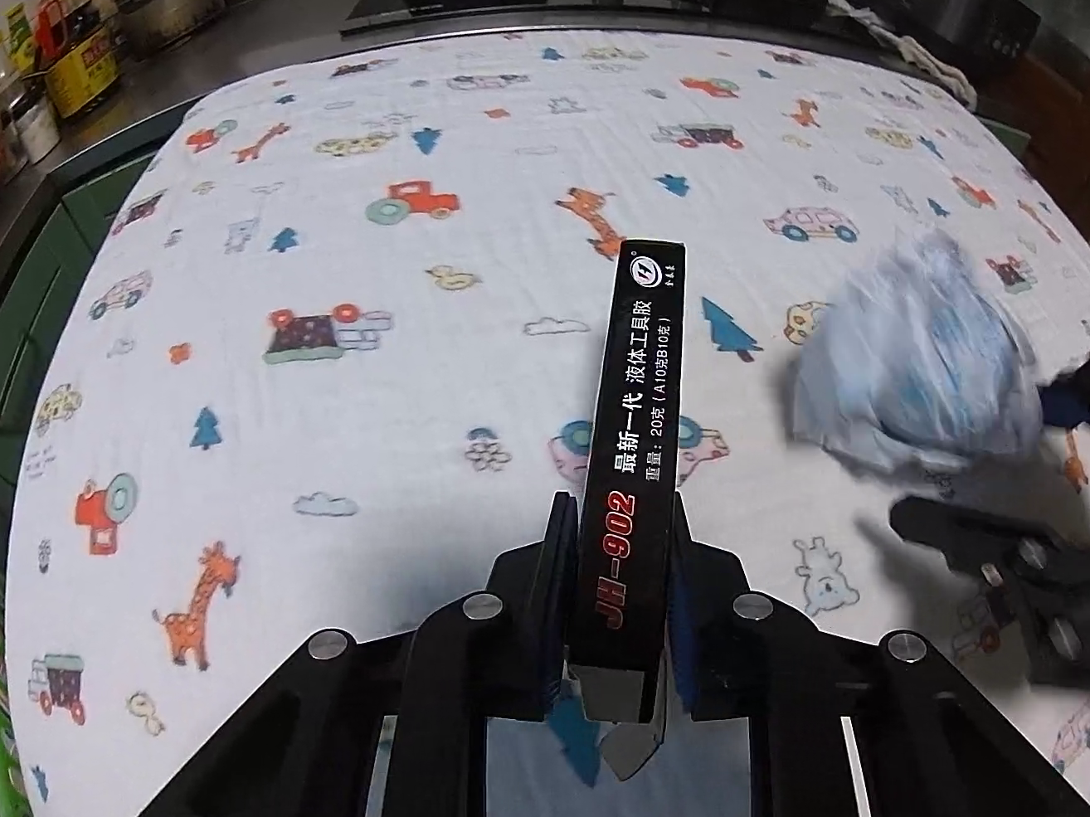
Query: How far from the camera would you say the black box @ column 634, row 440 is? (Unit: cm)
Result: 10.7
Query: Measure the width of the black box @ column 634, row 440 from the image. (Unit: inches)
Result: 0.7
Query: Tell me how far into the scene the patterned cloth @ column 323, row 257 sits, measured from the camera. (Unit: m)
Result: 0.197
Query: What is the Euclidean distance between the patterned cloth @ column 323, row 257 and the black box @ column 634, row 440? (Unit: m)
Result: 0.175
